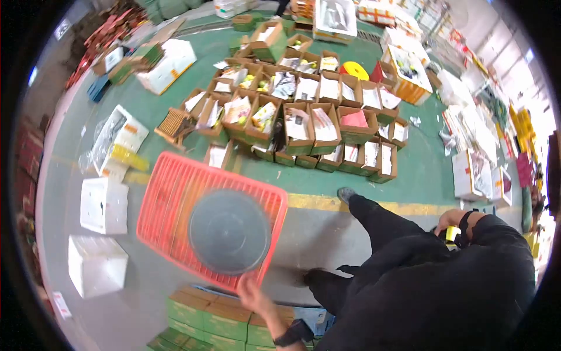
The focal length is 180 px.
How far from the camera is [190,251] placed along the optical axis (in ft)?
1.738

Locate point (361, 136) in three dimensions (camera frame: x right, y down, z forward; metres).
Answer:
(0.463, -0.246, 1.031)

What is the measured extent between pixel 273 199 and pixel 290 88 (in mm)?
769

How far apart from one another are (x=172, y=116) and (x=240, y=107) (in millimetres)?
652

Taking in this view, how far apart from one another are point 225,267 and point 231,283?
0.070m

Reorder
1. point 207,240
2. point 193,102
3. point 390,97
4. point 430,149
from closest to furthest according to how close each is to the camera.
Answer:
point 207,240 → point 390,97 → point 193,102 → point 430,149

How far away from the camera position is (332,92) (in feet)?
3.304

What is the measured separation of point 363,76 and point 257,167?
4.153ft

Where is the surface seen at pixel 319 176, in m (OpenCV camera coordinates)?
(0.229, 0.003, 1.252)

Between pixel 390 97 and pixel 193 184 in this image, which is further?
pixel 390 97

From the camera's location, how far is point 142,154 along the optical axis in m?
1.247

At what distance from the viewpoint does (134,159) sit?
110.0 cm

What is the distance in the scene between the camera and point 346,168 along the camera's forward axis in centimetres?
119.5

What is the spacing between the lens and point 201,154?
1.321 metres

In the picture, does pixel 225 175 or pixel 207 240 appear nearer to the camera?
pixel 207 240

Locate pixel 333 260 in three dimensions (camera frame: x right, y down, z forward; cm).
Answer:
(31.1, 55.7, 107.7)

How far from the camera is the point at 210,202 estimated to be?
1.870 ft

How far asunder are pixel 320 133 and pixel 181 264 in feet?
2.974

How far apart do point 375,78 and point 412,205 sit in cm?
116.9

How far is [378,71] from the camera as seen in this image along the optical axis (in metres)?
1.344

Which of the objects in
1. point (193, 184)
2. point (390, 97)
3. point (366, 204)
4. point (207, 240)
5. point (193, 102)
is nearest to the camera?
point (207, 240)

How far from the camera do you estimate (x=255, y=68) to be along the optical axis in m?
0.993

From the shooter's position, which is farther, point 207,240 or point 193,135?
point 193,135
